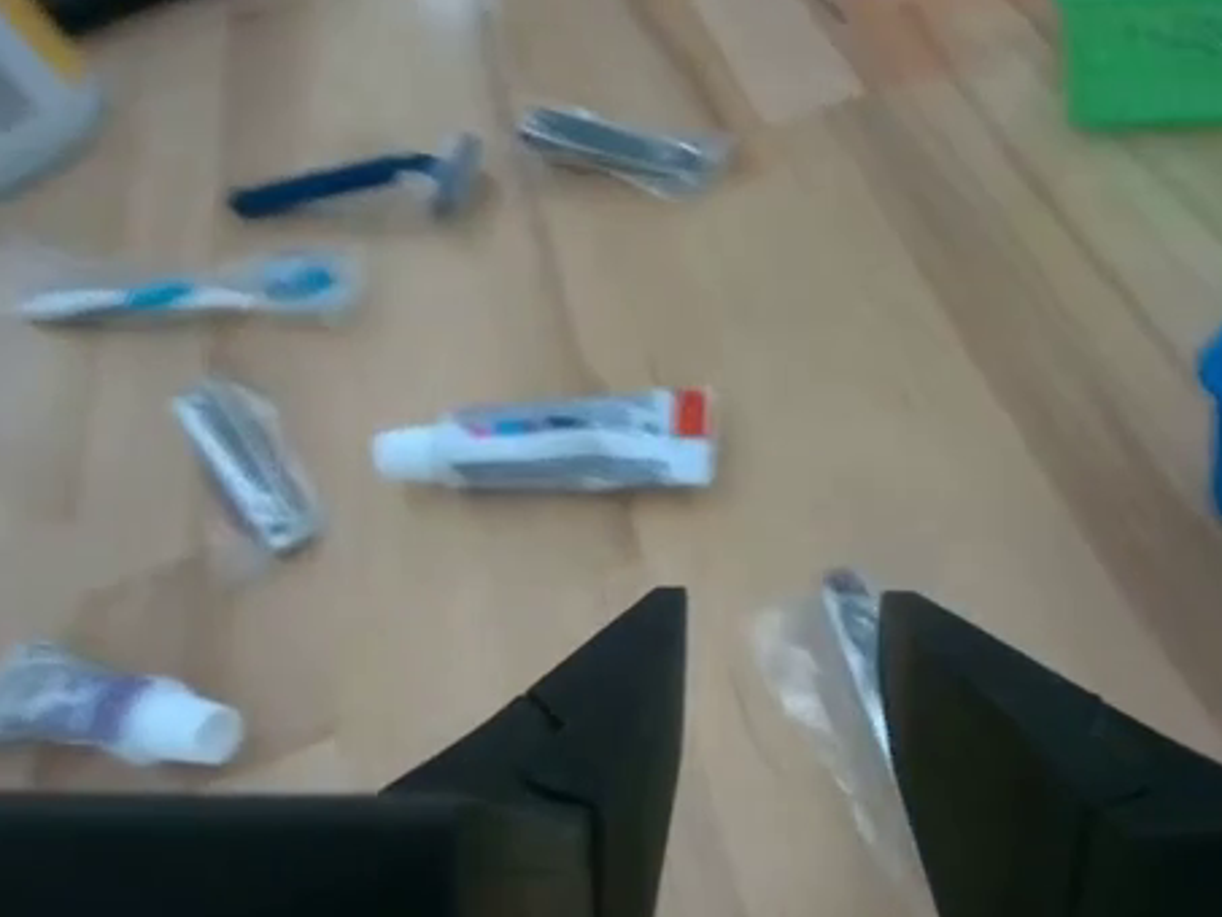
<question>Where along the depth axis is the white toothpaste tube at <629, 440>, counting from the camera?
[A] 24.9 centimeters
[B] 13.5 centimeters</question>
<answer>A</answer>
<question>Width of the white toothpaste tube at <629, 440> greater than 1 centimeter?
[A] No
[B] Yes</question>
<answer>B</answer>
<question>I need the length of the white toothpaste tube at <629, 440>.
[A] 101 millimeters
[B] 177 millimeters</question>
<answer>A</answer>
